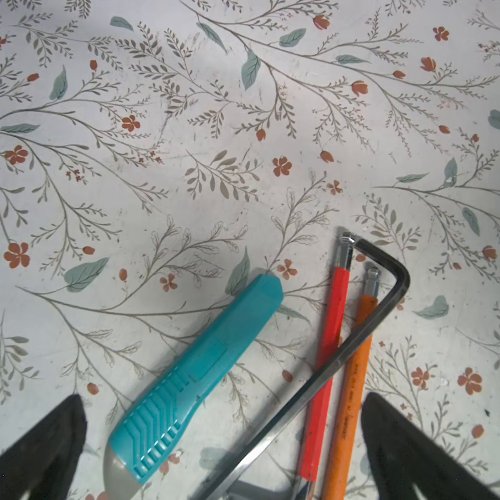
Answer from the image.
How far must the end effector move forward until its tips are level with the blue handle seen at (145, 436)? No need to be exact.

The remaining forward travel before the fingers are even with the blue handle seen at (145, 436) is 43 mm.

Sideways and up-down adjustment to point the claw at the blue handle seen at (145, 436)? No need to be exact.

Relative to where the gripper currently aims, the blue handle seen at (145, 436) lies 45 mm left and 82 mm down.

